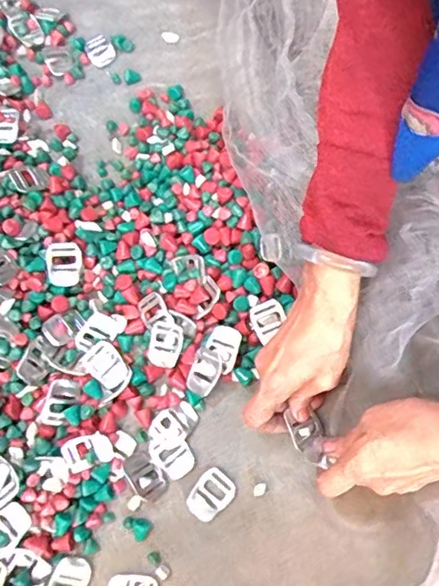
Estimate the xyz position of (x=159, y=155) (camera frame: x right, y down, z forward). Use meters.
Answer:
(-0.058, -0.135, 0.534)

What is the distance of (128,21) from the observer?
0.596 meters

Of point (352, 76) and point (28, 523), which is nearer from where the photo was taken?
point (352, 76)

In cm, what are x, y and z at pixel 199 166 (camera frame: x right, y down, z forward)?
(-1.8, -12.1, 52.0)

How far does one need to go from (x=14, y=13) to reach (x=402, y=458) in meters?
0.580

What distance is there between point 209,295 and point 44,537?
0.237 m

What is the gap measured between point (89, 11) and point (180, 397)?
43.4cm

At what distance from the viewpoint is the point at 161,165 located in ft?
1.750

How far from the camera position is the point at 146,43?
1.942ft

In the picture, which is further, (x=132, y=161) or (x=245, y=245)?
(x=132, y=161)

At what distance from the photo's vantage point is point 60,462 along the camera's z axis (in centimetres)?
45.3

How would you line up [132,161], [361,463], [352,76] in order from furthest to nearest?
1. [132,161]
2. [361,463]
3. [352,76]

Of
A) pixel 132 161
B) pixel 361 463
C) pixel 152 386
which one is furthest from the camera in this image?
pixel 132 161

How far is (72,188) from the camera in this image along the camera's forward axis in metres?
0.532

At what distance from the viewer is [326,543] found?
42.4cm

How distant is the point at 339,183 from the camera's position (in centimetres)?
35.9

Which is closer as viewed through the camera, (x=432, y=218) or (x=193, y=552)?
(x=432, y=218)

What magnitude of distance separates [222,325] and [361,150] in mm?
193

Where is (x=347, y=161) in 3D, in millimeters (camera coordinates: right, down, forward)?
(84, -87, 354)

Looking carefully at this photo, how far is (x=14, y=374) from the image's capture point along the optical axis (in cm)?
46.3

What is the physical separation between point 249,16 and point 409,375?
32.5 cm

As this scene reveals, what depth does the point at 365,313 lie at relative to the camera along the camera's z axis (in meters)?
0.406

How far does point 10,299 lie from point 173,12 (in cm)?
35.1
